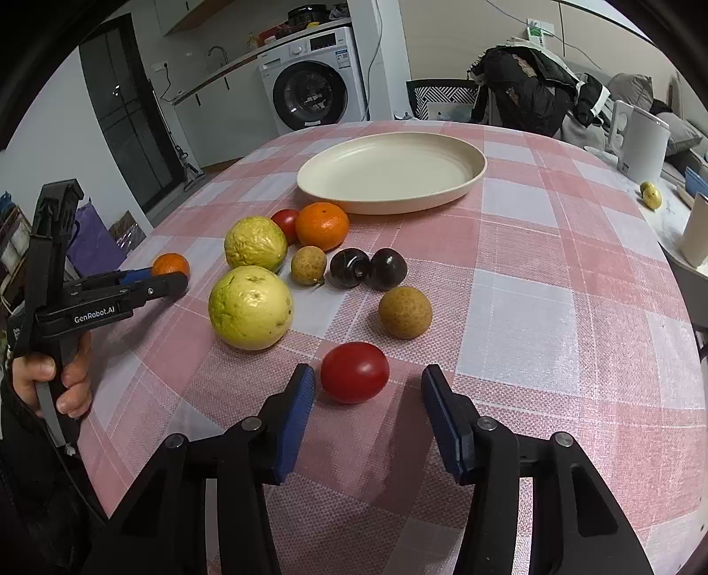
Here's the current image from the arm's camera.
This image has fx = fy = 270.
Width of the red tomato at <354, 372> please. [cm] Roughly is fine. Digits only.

3

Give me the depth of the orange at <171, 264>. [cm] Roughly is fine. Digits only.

20

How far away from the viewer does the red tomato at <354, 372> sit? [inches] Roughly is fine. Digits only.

5

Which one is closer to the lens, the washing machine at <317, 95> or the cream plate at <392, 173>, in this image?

cream plate

